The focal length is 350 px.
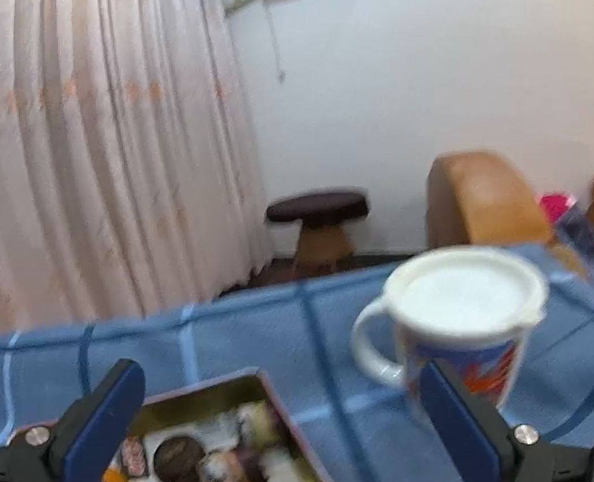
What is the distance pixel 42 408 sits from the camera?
0.228m

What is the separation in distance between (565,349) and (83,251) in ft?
4.915

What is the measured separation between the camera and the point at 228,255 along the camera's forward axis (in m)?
2.198

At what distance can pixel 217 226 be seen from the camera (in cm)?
210.6

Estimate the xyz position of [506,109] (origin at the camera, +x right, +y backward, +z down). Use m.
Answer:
(1.394, -1.880, -0.896)

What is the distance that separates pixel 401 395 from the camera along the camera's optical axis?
0.235 meters

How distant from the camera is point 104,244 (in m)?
1.246

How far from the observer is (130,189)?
1434 mm

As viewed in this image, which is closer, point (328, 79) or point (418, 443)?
point (418, 443)

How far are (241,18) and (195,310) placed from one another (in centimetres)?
265.1

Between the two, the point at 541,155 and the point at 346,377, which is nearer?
the point at 346,377

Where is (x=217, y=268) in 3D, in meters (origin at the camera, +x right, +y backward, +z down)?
(-0.491, -2.102, 0.169)

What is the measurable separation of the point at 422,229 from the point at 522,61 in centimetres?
144.5

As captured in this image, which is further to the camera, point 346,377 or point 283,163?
point 283,163

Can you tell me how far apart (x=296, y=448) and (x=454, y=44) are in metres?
2.447

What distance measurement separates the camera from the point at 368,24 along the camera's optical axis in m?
1.999

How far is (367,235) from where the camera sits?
8.256 feet

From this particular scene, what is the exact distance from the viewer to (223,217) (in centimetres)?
216.8

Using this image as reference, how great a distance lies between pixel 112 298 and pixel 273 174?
1.600 m

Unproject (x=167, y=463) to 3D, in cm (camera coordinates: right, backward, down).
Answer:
(-7.9, -16.9, 13.6)

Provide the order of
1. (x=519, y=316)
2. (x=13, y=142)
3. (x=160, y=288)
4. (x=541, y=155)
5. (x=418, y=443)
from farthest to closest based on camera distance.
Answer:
(x=541, y=155), (x=160, y=288), (x=13, y=142), (x=418, y=443), (x=519, y=316)

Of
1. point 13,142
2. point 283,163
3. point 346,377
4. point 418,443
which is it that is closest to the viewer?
point 418,443

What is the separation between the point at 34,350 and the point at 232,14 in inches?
107.71
